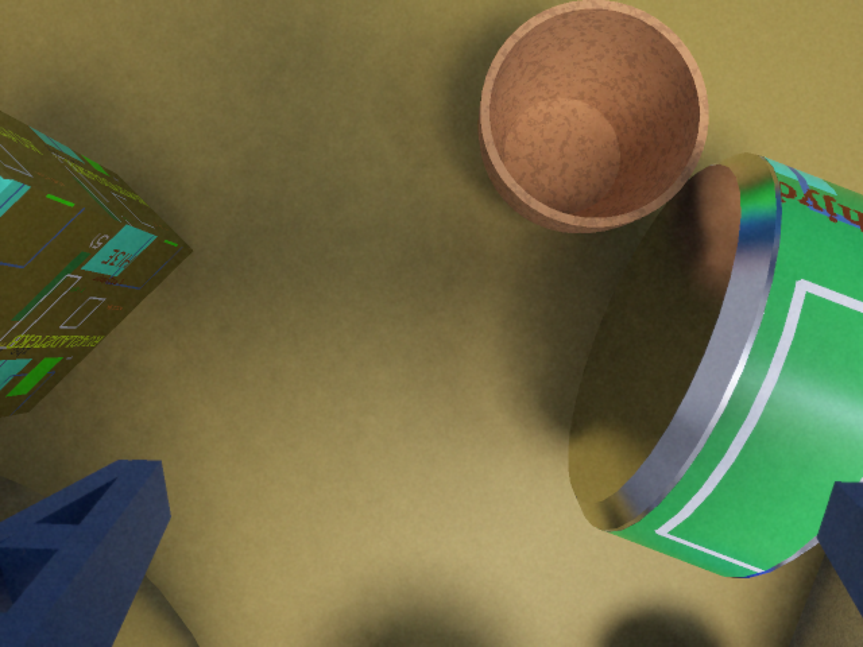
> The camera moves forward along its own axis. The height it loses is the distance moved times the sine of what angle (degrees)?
88
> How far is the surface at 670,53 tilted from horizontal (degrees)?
88
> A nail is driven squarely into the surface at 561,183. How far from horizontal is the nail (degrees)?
90
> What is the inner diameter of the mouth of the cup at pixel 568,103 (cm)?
4.7
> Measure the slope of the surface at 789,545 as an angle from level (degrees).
41
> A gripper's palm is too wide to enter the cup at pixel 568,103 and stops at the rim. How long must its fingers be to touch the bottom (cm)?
3.6
